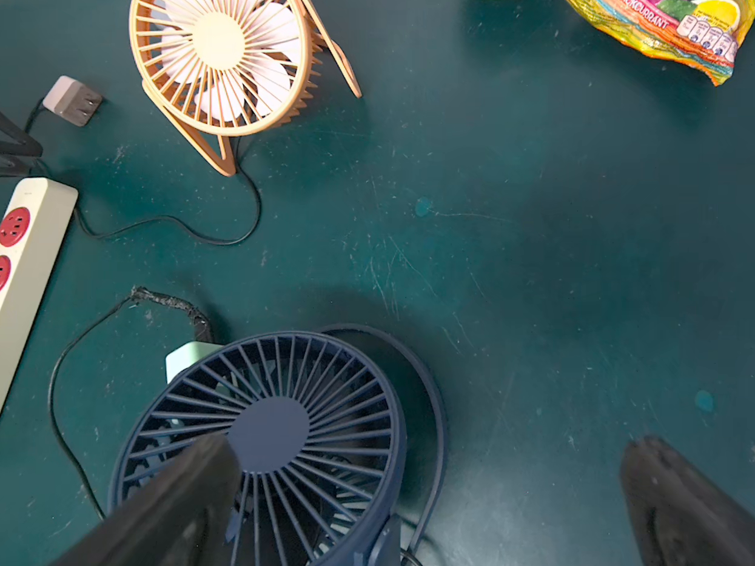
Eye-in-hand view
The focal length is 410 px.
Q1. Judging by the photo, are the gripper fingertips left of the blue fan at (300, 400) or right of it?
A1. right

Q2. Lateral alignment with the orange desk fan at (227, 32): which direction should the gripper move?
A2. left

Q3. To end up at the blue fan at (300, 400), does the orange desk fan at (227, 32) have to move farther from the camera or closer to it?
A3. closer

Q4. From what you can see on screen, is the orange desk fan at (227, 32) up or down from the blue fan at (300, 400)?
A4. up

